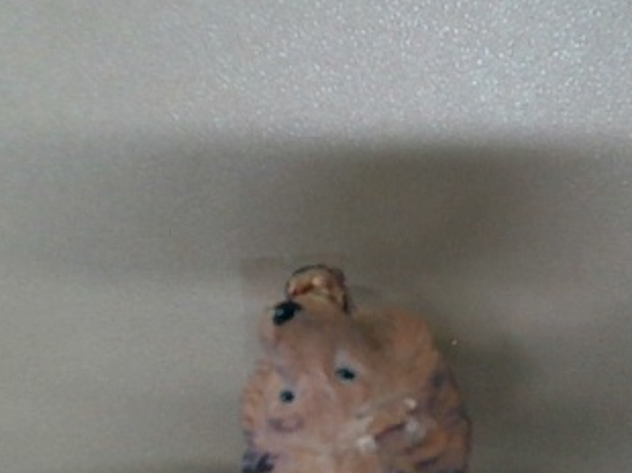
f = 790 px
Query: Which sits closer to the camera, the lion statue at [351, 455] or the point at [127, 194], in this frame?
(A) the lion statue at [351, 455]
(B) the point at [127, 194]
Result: A
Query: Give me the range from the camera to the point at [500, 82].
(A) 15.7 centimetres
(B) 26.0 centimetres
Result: A
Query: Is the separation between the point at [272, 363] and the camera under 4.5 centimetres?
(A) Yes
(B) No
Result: B
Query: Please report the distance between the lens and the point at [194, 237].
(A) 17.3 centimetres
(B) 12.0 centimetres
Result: A
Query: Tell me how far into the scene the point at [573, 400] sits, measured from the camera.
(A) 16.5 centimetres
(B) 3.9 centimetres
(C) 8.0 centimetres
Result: A
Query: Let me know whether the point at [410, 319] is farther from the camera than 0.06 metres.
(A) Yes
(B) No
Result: A
